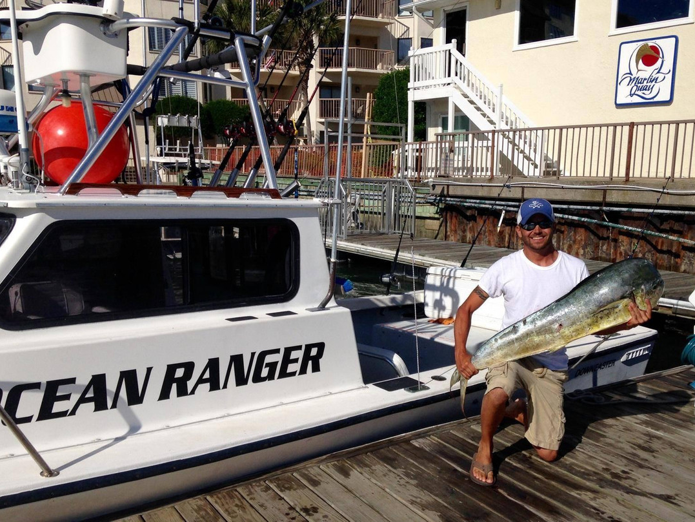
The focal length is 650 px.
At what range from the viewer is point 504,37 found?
1933 cm

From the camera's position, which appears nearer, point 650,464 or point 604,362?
point 650,464

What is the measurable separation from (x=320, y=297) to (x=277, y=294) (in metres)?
0.30

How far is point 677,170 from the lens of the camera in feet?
46.2

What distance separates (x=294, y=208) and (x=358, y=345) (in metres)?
1.63

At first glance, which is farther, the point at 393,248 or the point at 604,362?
the point at 393,248

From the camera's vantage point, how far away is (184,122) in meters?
7.69

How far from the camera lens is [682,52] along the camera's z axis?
15.0 meters

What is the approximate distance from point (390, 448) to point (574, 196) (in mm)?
9561

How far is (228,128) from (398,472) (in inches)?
114

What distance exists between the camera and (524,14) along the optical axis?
61.8 feet

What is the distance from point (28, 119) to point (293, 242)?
216 cm

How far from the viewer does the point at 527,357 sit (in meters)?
3.88

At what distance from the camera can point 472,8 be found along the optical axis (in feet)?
66.7

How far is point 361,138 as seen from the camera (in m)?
31.1

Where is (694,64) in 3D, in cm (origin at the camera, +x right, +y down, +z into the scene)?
(798, -450, 1485)

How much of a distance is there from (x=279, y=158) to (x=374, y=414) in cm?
219

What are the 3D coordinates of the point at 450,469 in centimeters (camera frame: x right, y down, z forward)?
(61, 123, 382)

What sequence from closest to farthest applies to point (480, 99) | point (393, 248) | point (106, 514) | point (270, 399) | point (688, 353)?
point (106, 514)
point (270, 399)
point (688, 353)
point (393, 248)
point (480, 99)

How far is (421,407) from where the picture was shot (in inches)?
169

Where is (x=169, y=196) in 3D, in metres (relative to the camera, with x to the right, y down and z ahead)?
(-1.01, -0.36, 3.67)

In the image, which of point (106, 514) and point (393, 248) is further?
point (393, 248)

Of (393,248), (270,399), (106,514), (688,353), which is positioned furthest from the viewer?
(393,248)
